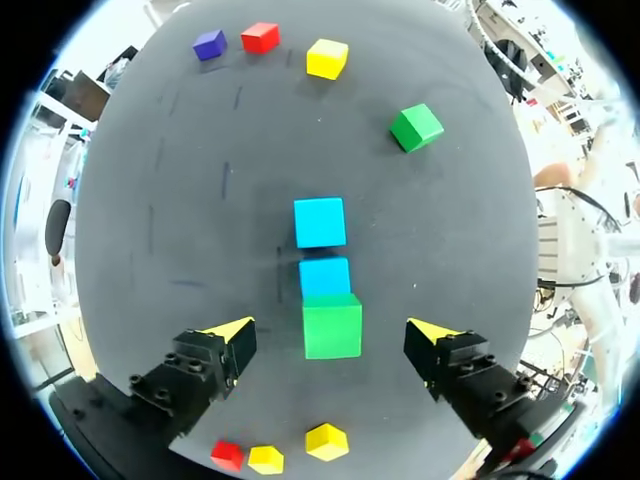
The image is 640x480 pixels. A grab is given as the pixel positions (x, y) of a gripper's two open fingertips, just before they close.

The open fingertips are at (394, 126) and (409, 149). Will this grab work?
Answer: No

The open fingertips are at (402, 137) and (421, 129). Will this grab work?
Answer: No

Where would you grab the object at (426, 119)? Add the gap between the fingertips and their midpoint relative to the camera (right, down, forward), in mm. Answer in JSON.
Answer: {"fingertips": [[408, 174], [413, 100]], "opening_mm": 86, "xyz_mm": [74, -100, 159]}

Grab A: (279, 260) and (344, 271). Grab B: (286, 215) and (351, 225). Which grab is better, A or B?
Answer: B

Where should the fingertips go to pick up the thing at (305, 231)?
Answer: [[282, 227], [354, 225]]

